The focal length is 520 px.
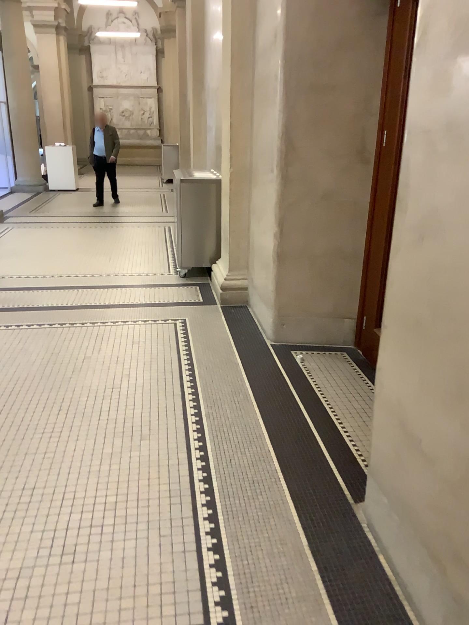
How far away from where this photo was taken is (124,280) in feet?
16.2

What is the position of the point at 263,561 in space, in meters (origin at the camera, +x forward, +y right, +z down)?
(1.89, 0.10, 0.91)

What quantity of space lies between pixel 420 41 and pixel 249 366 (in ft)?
7.47

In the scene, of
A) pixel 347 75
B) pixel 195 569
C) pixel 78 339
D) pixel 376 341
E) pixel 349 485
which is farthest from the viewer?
pixel 78 339

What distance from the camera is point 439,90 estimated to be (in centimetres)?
142

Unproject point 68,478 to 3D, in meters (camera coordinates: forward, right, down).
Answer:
(2.31, -0.74, 0.75)

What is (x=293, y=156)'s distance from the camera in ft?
11.0

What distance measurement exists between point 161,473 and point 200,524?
0.37 m

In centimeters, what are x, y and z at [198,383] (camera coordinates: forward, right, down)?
(317, -23, 44)

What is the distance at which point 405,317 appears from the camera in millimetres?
1684

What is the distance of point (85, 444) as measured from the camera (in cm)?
255

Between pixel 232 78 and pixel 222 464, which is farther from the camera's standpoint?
pixel 232 78

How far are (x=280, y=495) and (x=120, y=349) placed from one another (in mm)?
1798

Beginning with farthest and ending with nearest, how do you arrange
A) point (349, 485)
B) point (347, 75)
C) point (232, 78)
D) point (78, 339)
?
point (232, 78)
point (78, 339)
point (347, 75)
point (349, 485)

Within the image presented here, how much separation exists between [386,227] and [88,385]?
2022 millimetres

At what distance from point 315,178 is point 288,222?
1.09 feet

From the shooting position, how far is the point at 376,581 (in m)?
1.81

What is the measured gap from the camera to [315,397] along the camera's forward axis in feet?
10.1

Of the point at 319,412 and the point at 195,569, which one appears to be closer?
the point at 195,569

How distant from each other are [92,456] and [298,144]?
224 cm

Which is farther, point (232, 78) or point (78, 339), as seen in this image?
point (232, 78)

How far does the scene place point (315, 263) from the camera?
360cm

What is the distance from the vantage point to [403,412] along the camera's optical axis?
1.72 meters
